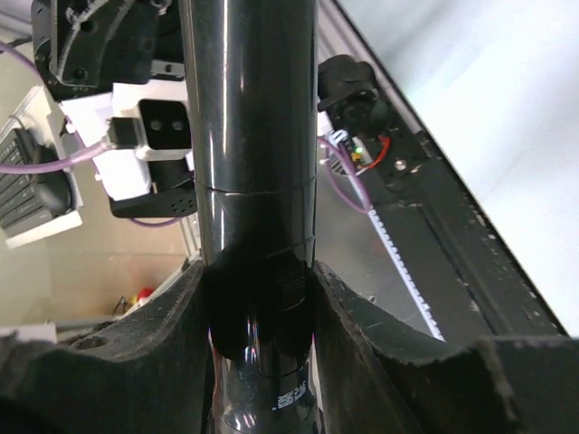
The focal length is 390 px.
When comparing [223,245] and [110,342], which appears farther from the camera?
[223,245]

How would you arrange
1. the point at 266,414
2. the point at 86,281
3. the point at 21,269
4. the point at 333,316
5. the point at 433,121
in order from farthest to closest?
1. the point at 86,281
2. the point at 21,269
3. the point at 433,121
4. the point at 266,414
5. the point at 333,316

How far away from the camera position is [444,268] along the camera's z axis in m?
0.52

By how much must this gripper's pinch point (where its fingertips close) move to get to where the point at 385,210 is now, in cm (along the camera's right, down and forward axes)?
(15.1, -2.8, 43.3)

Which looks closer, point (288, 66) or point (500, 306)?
point (288, 66)

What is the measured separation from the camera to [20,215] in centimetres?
65.2

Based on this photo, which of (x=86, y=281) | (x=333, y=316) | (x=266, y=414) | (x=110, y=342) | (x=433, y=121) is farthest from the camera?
(x=86, y=281)

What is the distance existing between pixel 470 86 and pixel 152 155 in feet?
1.40

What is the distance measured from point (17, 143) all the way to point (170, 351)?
0.64 meters

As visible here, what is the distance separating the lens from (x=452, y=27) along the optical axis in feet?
1.78

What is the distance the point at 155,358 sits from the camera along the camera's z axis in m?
0.06

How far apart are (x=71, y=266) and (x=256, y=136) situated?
182.1cm

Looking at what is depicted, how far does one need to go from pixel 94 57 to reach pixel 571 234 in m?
0.48

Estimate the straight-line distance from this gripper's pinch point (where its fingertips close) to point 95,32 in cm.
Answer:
16.1

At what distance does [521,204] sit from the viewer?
0.47m

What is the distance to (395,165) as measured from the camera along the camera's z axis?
571 mm

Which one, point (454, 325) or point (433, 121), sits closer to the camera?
point (454, 325)

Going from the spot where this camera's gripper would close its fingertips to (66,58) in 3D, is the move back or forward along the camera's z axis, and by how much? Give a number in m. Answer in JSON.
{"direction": "forward", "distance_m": 0.059}

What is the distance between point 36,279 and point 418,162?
162.1 cm

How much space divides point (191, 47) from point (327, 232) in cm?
56.8

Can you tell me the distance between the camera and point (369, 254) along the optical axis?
23.43 inches

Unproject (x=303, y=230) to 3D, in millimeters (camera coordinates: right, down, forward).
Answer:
(4, 4, 116)

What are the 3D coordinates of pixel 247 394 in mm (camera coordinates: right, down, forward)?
(-14, 60, 130)

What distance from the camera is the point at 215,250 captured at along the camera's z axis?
0.374 feet

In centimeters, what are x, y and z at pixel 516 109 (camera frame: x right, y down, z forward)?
(27.0, -12.8, 48.2)

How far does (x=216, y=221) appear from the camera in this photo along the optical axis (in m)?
0.11

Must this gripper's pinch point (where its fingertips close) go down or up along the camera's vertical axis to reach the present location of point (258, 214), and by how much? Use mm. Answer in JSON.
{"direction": "up", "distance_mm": 18}
